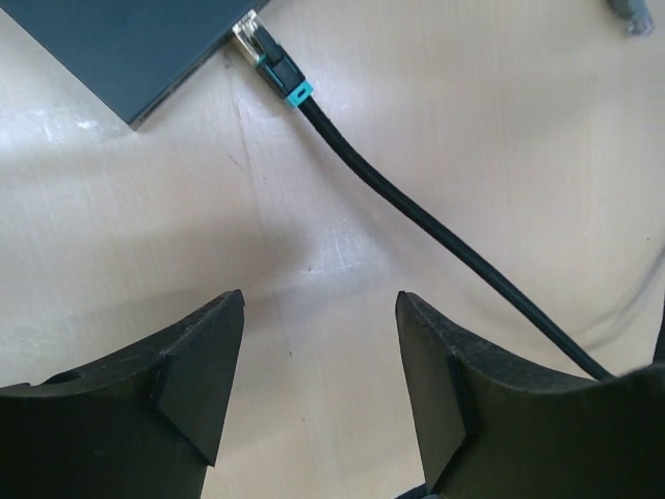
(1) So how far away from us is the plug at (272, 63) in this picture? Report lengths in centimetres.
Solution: 15.4 centimetres
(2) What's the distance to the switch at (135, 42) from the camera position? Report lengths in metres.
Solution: 0.129 metres
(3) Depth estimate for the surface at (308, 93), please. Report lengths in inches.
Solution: 6.4 inches
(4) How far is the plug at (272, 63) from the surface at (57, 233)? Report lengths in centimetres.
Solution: 10.2 centimetres
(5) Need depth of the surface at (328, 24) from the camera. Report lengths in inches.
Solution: 6.7 inches
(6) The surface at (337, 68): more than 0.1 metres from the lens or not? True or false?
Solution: true
